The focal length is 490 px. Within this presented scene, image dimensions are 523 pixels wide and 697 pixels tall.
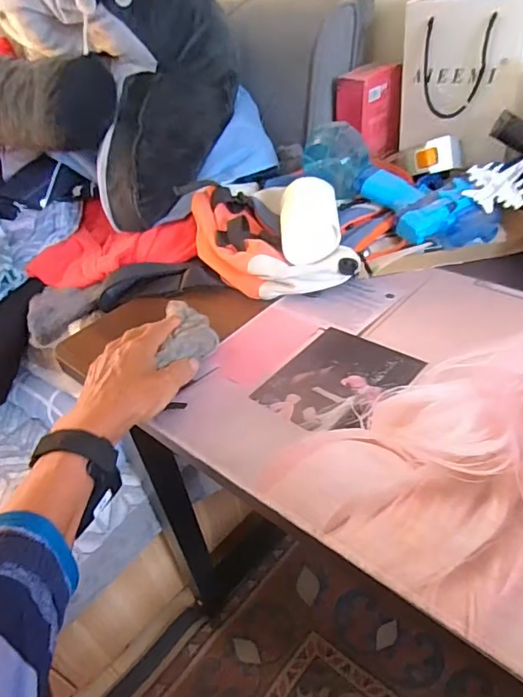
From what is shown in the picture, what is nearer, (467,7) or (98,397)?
(98,397)

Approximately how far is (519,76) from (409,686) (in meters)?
1.057

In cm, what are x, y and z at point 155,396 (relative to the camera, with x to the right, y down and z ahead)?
(-9.4, 4.4, 43.0)

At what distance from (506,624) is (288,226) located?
0.479 metres

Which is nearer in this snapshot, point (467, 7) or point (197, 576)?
point (467, 7)

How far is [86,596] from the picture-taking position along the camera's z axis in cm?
73.3

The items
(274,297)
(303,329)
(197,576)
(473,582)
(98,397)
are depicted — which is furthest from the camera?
(197,576)

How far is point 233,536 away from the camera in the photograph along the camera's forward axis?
1.080 meters

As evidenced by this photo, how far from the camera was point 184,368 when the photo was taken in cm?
48.9

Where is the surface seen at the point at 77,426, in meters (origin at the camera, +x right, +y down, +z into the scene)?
(-0.145, 0.063, 0.379)

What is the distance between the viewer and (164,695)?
927 millimetres

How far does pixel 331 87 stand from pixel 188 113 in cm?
23.7

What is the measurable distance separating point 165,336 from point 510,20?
59.7cm

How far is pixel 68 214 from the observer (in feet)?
3.027

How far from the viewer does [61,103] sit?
0.746 metres

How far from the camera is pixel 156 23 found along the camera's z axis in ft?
2.344

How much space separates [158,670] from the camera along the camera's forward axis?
96.8 centimetres

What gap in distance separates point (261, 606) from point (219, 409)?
737 mm

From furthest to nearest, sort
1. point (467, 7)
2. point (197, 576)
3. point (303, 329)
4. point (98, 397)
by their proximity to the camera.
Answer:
point (197, 576), point (467, 7), point (303, 329), point (98, 397)

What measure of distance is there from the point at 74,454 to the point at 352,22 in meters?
0.778

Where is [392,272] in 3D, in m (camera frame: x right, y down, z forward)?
(0.166, -0.092, 0.633)

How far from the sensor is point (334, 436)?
42.9 centimetres

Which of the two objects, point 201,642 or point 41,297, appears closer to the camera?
point 41,297
